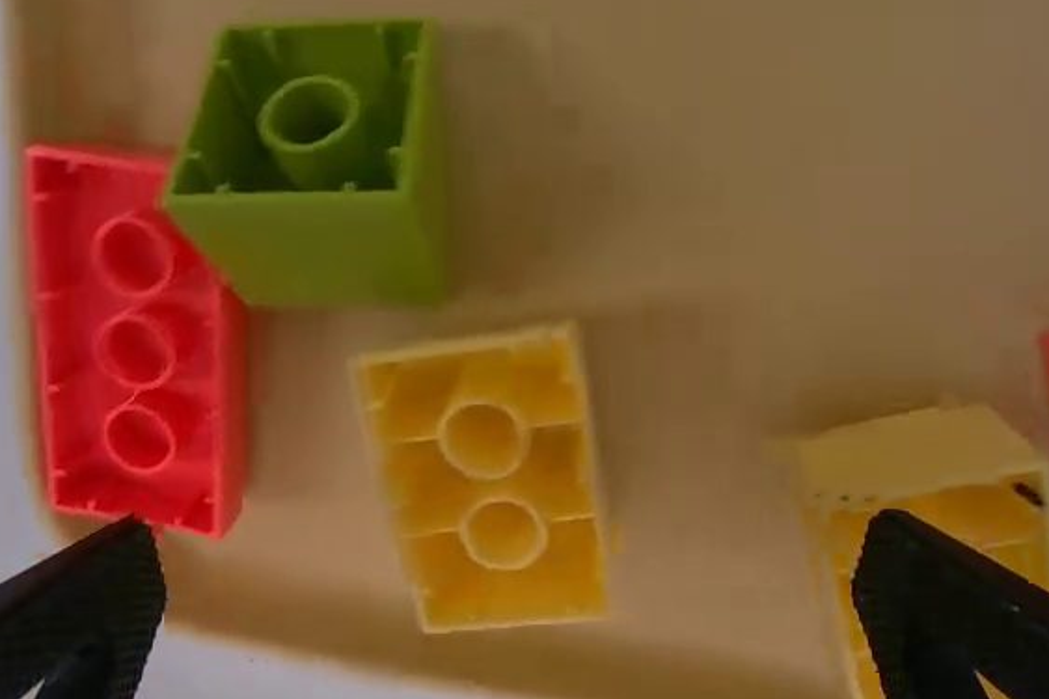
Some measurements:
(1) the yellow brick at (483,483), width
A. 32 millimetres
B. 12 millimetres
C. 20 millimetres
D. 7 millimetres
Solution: A.
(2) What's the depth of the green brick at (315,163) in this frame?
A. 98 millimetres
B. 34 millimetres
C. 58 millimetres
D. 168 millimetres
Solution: A.
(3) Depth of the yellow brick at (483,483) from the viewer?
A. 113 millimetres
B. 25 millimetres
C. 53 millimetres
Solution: A.
